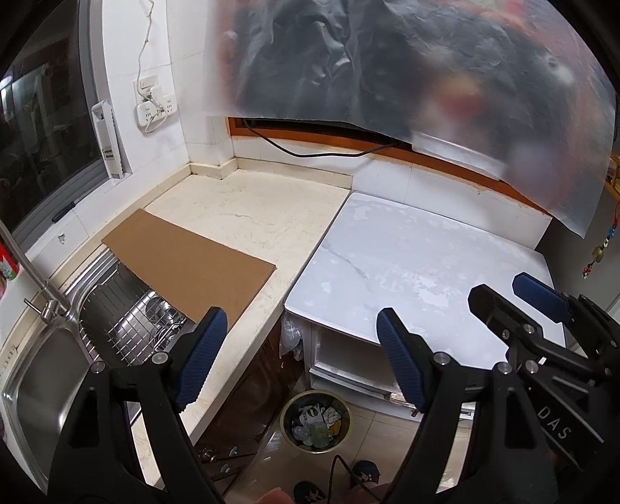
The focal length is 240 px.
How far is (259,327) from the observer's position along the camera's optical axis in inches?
14.38

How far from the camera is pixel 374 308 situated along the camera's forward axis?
1.282ft

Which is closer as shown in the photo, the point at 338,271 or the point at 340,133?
the point at 338,271

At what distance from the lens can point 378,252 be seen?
1.599ft

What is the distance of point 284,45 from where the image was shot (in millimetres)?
415

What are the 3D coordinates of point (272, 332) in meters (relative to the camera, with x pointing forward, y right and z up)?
(0.447, -0.064, -0.174)

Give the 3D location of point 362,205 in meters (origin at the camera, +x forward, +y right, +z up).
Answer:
(0.614, 0.152, 0.103)

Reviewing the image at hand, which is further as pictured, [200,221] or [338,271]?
[200,221]

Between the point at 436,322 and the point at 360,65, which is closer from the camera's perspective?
the point at 436,322

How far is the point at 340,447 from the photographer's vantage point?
0.741 m

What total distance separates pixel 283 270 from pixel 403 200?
0.386 metres

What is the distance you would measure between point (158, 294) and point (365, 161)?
582 mm

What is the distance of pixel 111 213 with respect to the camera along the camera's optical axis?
562mm

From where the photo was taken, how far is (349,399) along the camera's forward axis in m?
0.794

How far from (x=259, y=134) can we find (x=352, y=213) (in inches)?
13.97

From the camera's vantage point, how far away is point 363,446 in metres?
0.735

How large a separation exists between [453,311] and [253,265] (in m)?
0.392
